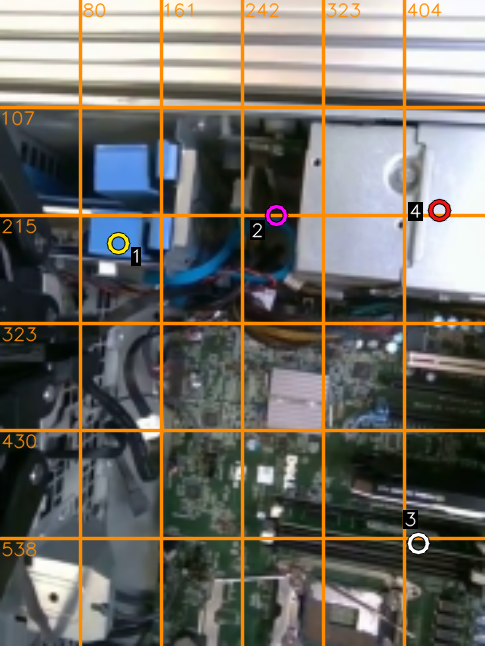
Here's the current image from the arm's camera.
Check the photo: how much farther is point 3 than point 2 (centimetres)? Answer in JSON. {"value_cm": 4.8}
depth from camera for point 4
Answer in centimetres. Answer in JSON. {"value_cm": 18.6}
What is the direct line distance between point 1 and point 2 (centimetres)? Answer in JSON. {"value_cm": 10.1}
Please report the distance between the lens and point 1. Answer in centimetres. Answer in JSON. {"value_cm": 21.5}
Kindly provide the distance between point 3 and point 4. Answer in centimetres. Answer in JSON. {"value_cm": 23.9}
